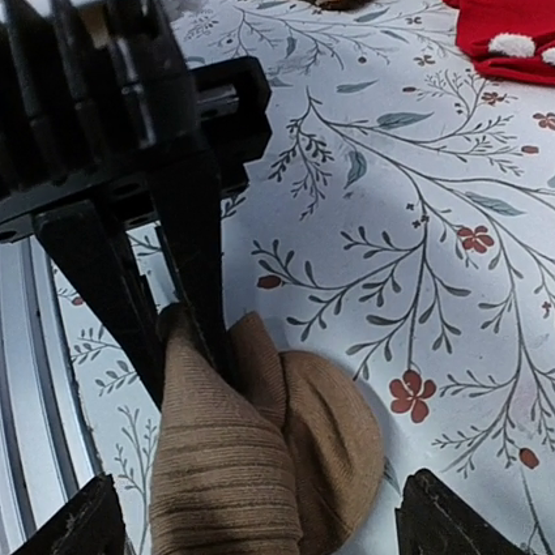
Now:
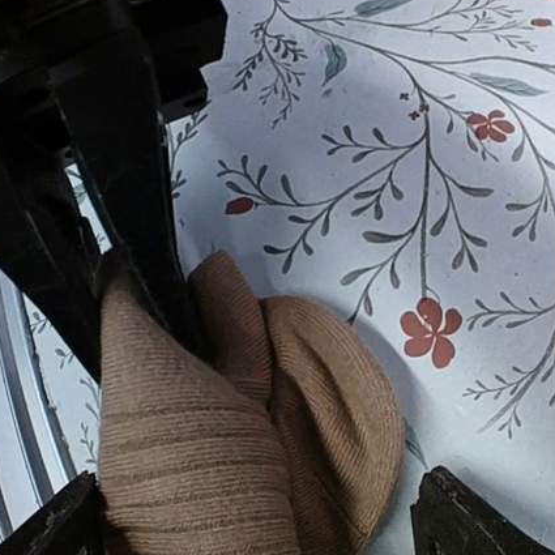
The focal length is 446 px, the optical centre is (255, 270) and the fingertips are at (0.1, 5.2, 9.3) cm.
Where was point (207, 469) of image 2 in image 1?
[242, 467]
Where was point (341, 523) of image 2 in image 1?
[332, 521]
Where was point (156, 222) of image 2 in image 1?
[213, 291]
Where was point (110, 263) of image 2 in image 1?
[172, 315]
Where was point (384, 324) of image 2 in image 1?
[377, 386]
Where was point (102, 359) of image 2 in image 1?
[165, 386]
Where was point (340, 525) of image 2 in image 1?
[331, 523]
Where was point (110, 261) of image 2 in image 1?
[172, 314]
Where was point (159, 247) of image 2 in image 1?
[214, 309]
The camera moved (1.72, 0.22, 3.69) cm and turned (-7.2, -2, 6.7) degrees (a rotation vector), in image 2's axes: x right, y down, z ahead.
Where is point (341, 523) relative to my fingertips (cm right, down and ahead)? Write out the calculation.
Match in image 1: (332, 521)
Lens distortion: too large to triangulate
Depth by eye ≈ 9.2 cm
Right of the camera ≈ 2.0 cm
Down from the camera ≈ 6.0 cm
From the fingertips = (right, down, depth) - fingertips = (2.0, 6.0, 9.2) - (0.1, 5.2, 9.3) = (1.9, 0.8, -0.1) cm
Would the fingertips close on that exact spot? yes
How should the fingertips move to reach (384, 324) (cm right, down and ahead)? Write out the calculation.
Match in image 1: (377, 386)
Lens distortion: too large to triangulate
Depth by eye ≈ 11.7 cm
Right of the camera = (x - centre x) × depth / focal length = (384 - 255) × 11.7 / 446 = 3.4 cm
Down from the camera = (y - centre y) × depth / focal length = (324 - 270) × 11.7 / 446 = 1.4 cm
From the fingertips = (right, down, depth) - fingertips = (3.4, 1.4, 11.7) - (0.1, 5.2, 9.3) = (3.3, -3.8, 2.4) cm
Would the fingertips close on that exact spot? no
